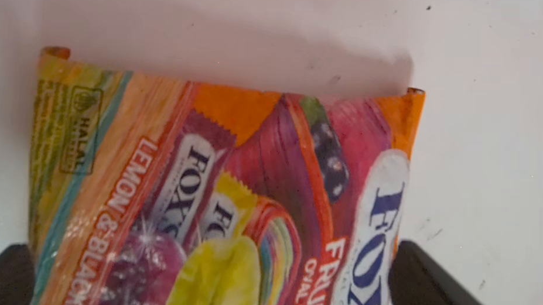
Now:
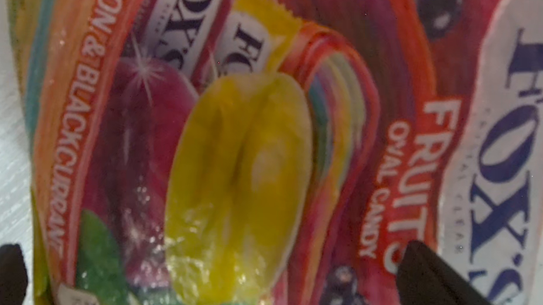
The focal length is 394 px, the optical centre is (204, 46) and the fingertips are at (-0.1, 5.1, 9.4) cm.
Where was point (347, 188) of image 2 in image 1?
out of view
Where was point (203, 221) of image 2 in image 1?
out of view
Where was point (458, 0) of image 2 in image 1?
[347, 175]
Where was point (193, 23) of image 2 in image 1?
[186, 203]
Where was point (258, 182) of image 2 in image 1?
out of view
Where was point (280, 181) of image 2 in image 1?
out of view
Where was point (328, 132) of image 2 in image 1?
[269, 274]
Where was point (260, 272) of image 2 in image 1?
out of view
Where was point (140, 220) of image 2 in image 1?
out of view
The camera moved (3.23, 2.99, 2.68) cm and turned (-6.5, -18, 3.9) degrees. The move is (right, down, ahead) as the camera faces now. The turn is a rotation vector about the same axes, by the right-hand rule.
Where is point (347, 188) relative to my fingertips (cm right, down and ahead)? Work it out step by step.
In image 1: out of view, so can't triangulate
Depth: about 8.8 cm
Right of the camera: about 3.2 cm
Down from the camera: about 3.0 cm
Offset = (right, down, depth) - fingertips = (3.2, 3.0, 8.8) - (-0.1, 5.1, 9.4) = (3.3, -2.1, -0.6) cm
Between the fingers? no
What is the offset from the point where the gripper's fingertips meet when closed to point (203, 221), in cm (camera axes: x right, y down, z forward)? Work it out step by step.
In image 1: out of view, so can't triangulate
Depth: about 8.2 cm
Right of the camera: about 0.0 cm
Down from the camera: about 3.4 cm
Offset = (right, down, depth) - fingertips = (0.0, 3.4, 8.2) - (-0.1, 5.1, 9.4) = (0.1, -1.7, -1.2) cm
Between the fingers? no
